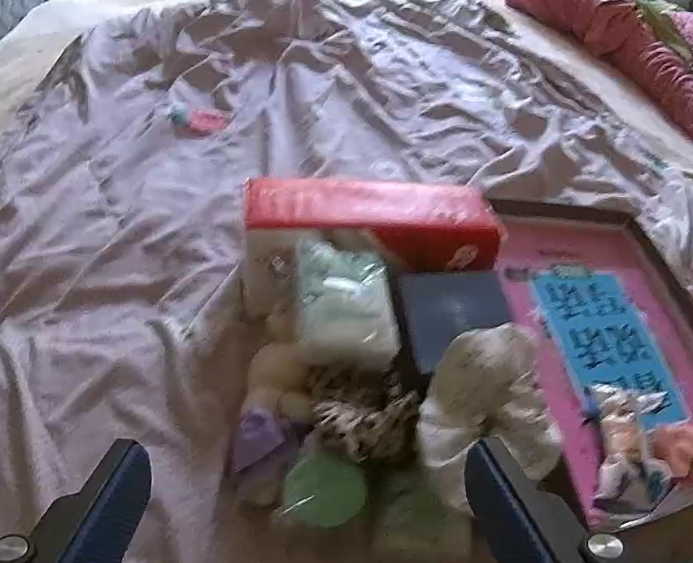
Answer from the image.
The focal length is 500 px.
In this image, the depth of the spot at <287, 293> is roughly 12 inches.
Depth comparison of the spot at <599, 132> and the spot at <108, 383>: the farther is the spot at <599, 132>.
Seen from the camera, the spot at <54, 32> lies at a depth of 27 inches.
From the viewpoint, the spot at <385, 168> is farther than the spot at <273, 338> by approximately 8 inches.
